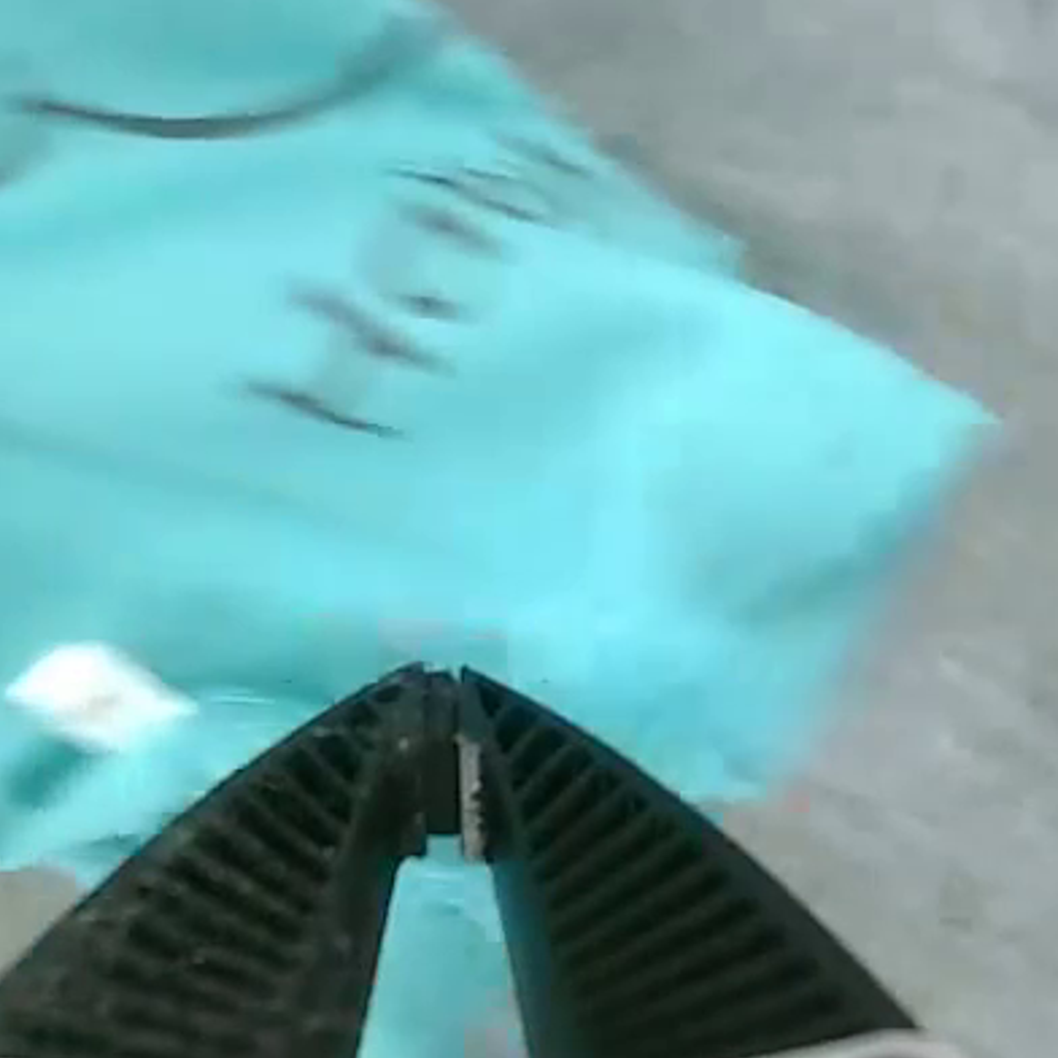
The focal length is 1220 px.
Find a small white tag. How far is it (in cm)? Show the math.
Pixel: (93, 694)
Edges: (38, 659), (147, 734)
Size in pixels = √((147 - 38)² + (734 - 659)²) = 132 px
Actual size ≈ 2.1 cm
Depth = focal length × actual size / size in pixels = 1220 × 2.1 / 132 = 19.4 cm
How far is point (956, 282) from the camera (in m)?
0.201
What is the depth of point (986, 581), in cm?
21.8
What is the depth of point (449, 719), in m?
0.124
